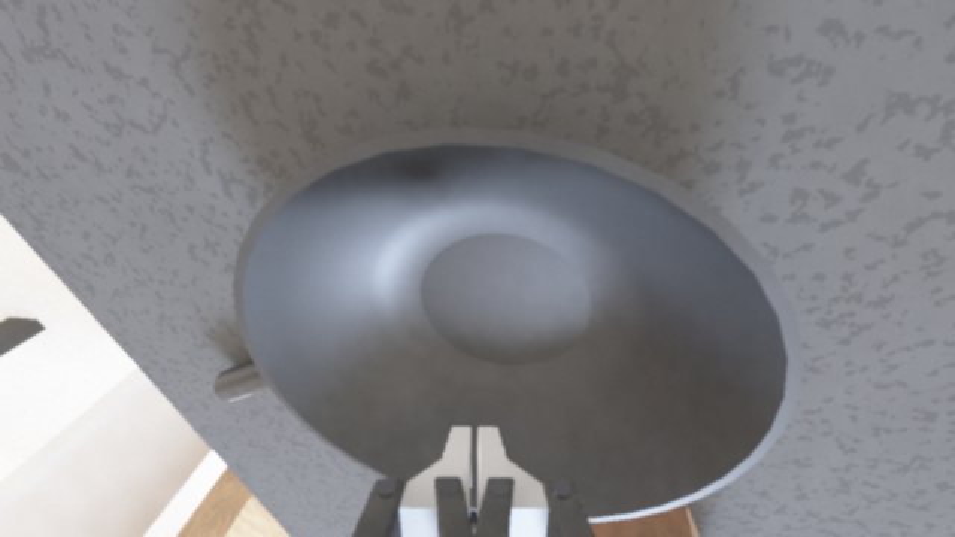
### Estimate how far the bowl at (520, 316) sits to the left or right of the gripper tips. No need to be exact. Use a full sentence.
The side offset from the fingertips to the bowl works out to 2 cm right.

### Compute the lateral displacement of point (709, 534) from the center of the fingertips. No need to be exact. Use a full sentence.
The side offset from the fingertips to point (709, 534) works out to 14 cm right.

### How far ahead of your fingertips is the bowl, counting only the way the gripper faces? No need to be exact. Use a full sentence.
The bowl lies ahead of the gripper tips, along the gripper axis, by 4 cm.

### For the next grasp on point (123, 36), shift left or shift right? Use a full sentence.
Relative to the gripper, point (123, 36) is on the left.

